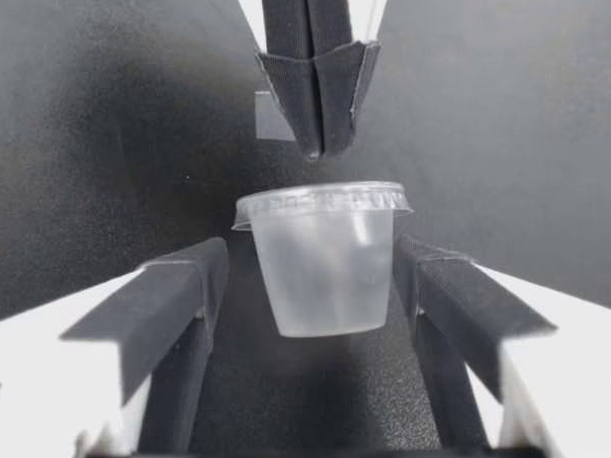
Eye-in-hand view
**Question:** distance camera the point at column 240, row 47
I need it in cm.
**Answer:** Maybe 20 cm.

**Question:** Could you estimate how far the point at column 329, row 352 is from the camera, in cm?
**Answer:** 17 cm.

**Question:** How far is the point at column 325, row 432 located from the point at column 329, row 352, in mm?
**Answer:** ~20 mm

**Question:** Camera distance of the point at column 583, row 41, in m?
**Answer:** Close to 0.24 m.

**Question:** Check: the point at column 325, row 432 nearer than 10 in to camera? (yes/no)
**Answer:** yes

